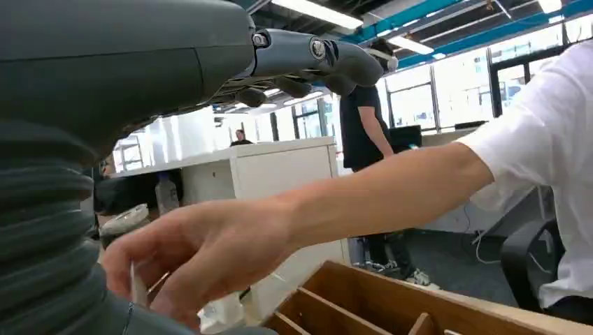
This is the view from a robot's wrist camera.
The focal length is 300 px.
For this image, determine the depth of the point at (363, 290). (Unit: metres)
I'd say 0.20 m.
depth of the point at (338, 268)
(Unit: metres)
The depth is 0.22 m.
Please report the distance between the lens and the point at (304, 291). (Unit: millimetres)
That's 216 mm.
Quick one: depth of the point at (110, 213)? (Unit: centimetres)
About 92 cm from the camera.
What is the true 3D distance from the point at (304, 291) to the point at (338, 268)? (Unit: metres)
About 0.03 m.
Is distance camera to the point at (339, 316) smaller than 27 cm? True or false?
true
